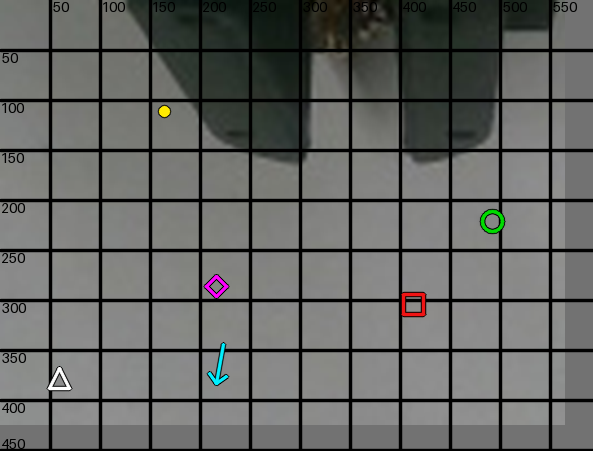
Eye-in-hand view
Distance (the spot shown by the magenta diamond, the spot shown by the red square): 1.0 inches.
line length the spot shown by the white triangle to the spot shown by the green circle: 2.5 inches.
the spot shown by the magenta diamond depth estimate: 5.1 inches.
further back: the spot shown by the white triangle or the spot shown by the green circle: The spot shown by the white triangle.
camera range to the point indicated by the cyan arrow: 5.4 inches.
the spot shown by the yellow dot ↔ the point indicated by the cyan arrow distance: 1.5 inches.
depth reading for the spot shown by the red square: 4.9 inches.
